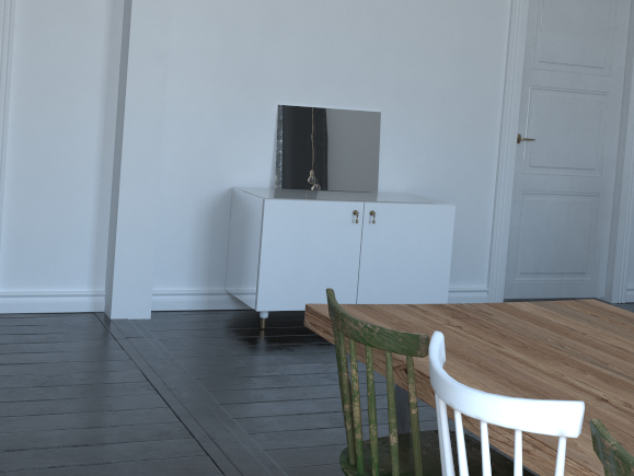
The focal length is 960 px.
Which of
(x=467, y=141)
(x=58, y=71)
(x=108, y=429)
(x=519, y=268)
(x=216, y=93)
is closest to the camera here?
(x=108, y=429)

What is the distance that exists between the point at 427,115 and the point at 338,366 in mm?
4011

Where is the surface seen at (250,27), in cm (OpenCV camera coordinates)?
(-39, -124, 559)

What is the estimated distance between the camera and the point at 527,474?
2371 mm

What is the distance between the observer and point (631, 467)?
4.68 ft

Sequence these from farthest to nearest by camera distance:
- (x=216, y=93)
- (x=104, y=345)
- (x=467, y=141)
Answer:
(x=467, y=141), (x=216, y=93), (x=104, y=345)

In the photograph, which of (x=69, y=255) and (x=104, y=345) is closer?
(x=104, y=345)

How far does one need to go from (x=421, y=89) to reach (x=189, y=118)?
1537 millimetres

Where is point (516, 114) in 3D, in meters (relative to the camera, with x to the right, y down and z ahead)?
(1.33, -0.83, 6.39)

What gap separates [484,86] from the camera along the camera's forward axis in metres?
6.30

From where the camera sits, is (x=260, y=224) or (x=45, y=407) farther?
(x=260, y=224)

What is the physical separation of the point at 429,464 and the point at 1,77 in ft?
11.8

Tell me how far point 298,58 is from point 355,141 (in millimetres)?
634

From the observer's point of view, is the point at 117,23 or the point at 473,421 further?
the point at 117,23

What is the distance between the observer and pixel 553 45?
21.4 ft

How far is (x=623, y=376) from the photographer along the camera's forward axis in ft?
7.44

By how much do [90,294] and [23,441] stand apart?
1999 mm

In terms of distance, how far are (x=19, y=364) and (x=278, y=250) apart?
4.99 feet

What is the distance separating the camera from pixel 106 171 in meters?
5.39

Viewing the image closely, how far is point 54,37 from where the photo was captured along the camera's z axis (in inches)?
203

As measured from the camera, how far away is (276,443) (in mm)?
3692

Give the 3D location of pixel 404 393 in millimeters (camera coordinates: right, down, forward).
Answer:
(243, 429, 2747)

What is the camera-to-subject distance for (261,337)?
17.2 feet
